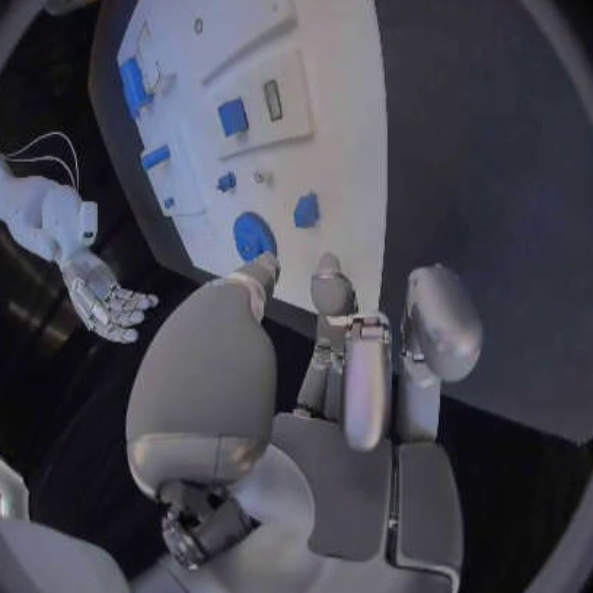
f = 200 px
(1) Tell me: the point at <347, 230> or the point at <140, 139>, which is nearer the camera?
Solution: point at <347, 230>
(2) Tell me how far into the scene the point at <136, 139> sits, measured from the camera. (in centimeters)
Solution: 24.9
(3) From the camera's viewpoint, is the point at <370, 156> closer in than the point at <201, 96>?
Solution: Yes.
